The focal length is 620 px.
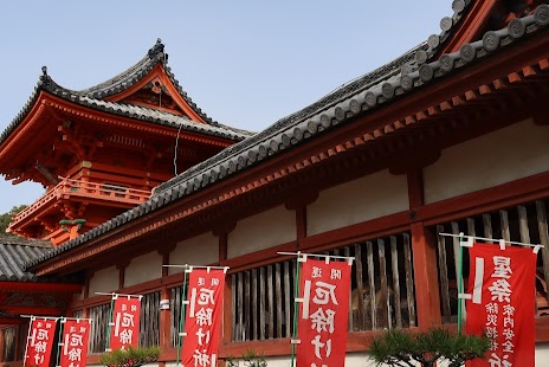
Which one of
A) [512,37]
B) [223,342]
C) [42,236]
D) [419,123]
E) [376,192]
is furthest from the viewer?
[42,236]

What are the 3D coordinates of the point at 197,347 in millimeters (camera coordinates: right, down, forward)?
(-1083, 2296, 8836)

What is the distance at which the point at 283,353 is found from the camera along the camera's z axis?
28.4ft

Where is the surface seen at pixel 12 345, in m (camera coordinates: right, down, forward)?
(-7.58, 4.67, 18.38)

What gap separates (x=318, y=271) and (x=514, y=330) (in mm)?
2262

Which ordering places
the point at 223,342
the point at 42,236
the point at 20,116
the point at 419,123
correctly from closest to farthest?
the point at 419,123, the point at 223,342, the point at 20,116, the point at 42,236

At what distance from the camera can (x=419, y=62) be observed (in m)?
5.98

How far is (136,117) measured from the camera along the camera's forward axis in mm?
17593

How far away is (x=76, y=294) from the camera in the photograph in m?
16.8

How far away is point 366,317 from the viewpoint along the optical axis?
25.5 feet

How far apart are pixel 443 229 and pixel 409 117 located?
4.94ft

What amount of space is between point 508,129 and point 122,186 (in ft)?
46.1

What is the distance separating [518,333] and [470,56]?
234 centimetres

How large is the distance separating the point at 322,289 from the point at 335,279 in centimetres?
19

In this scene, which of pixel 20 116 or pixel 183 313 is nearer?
pixel 183 313

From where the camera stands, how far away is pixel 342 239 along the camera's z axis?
8.01 meters

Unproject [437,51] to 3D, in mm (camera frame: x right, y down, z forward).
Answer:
(1692, -1372, 6424)

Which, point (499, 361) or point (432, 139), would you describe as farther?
point (432, 139)

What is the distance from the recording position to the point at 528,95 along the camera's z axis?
569 cm

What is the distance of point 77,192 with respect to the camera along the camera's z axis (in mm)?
17331

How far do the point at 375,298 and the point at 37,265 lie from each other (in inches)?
433

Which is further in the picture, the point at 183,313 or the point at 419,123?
the point at 183,313

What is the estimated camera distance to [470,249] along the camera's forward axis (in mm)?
5305
